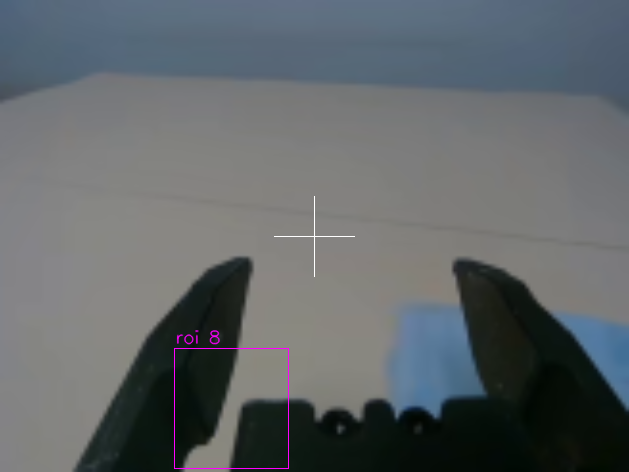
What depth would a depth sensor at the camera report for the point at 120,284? Roughly 12.1 in from the viewpoint.
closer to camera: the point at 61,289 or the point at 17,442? Looks like the point at 17,442.
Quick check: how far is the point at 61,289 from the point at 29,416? The distance is about 4.6 in.
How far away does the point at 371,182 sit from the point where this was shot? The camera is 16.9 in from the point at 371,182.
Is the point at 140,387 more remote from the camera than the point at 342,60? No
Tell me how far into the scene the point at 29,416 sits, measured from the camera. It's about 8.2 in away.
